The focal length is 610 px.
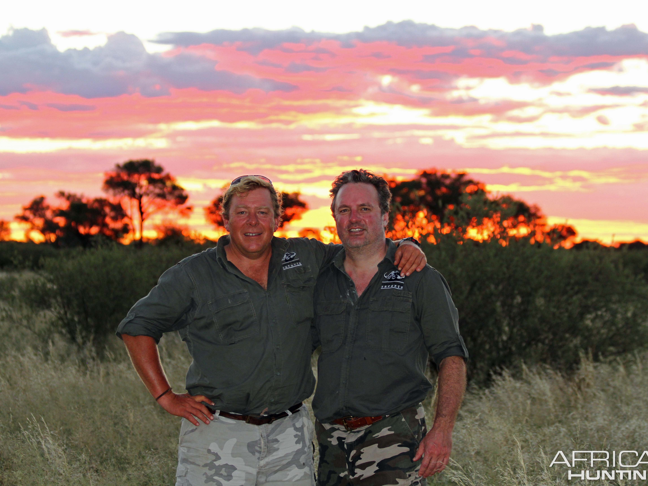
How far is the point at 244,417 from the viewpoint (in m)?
3.53

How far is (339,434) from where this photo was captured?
11.8 ft

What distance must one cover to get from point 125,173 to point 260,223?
42138 millimetres

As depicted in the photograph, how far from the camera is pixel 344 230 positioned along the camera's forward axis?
3726mm

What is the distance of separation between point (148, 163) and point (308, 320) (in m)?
42.1

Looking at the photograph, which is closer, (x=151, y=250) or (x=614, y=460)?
(x=614, y=460)

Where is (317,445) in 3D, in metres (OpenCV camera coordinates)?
(-0.07, 2.10, 6.31)

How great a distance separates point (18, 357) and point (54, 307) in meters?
2.14

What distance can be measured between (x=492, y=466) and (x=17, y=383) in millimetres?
5841

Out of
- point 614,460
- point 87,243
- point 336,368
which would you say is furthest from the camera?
point 87,243

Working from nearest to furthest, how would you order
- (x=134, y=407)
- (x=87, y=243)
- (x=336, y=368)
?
(x=336, y=368)
(x=134, y=407)
(x=87, y=243)

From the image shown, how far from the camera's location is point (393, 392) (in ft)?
11.6

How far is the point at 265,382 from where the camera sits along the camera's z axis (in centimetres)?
347

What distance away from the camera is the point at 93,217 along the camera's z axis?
43890mm

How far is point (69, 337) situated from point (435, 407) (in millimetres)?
7310

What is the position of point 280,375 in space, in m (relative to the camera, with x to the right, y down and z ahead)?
(-0.25, 0.76, 3.49)

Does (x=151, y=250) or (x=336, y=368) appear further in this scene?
(x=151, y=250)

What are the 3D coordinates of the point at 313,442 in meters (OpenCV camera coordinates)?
(-0.10, 1.98, 6.03)

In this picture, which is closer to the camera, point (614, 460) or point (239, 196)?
point (239, 196)

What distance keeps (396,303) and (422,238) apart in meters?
5.54

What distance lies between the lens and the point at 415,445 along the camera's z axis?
3.49m

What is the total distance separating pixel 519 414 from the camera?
6732 millimetres

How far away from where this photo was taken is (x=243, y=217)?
364 cm
